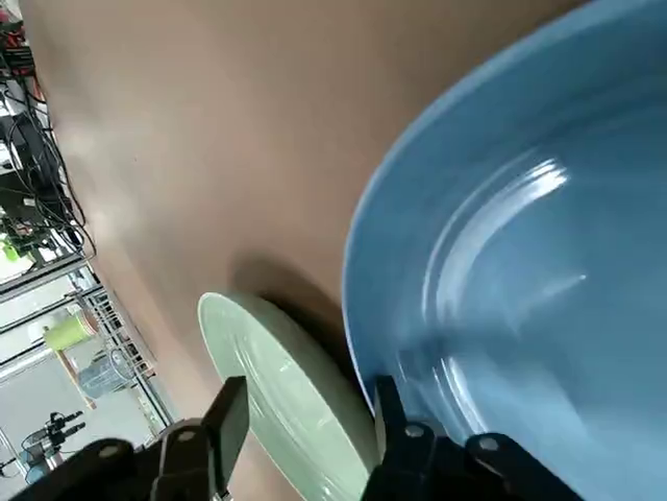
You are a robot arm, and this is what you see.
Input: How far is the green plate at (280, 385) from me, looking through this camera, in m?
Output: It's about 0.325 m away.
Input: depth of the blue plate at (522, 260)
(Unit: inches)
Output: It's about 4.1 in away.
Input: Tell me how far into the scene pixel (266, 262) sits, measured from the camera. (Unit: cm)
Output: It's roughly 24.5 cm from the lens.
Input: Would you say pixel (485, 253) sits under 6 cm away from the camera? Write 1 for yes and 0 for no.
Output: 0
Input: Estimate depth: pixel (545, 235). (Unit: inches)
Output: About 3.8 in.
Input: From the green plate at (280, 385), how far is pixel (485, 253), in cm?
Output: Somewhere around 25.4 cm.
